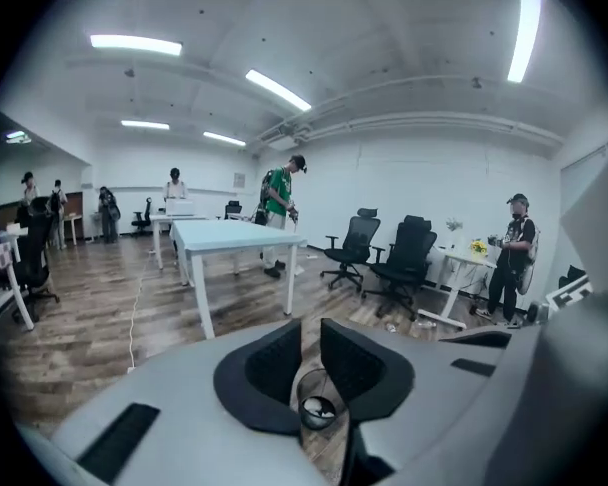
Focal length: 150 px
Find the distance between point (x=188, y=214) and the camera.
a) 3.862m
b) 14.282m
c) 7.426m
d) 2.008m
d) 2.008m
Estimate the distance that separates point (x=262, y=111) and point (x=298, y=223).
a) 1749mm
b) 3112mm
b) 3112mm
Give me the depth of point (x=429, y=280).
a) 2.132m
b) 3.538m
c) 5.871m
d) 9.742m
a) 2.132m
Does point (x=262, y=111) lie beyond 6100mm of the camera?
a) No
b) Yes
a) No
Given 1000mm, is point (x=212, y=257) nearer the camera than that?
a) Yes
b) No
b) No
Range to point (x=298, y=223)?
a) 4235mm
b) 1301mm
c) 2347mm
a) 4235mm
